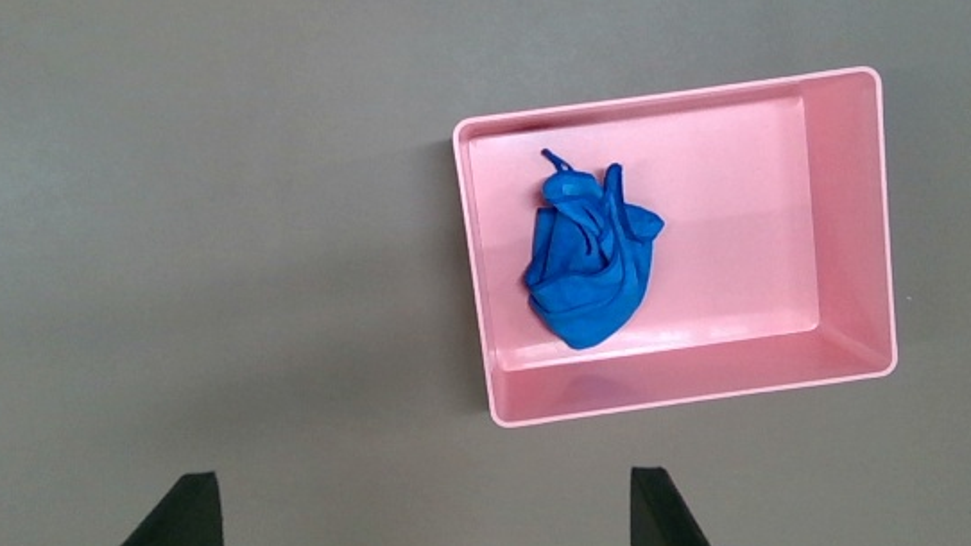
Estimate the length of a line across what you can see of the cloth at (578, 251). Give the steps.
Physical size ≈ 10.1 cm
Endpoints: (533, 245), (650, 262)
Size in the image = √((650 − 533)² + (262 − 245)²) = 118 px
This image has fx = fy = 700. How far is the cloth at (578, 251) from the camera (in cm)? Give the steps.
Distance = focal length × physical size / size in the image = 700 × 10.1 / 118 = 59.9 cm
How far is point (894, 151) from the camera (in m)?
0.604
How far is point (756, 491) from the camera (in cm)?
64.8
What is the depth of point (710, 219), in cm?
61.4
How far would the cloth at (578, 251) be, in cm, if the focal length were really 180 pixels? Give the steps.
Distance = focal length × physical size / size in the image = 180 × 10.1 / 118 = 15.4 cm
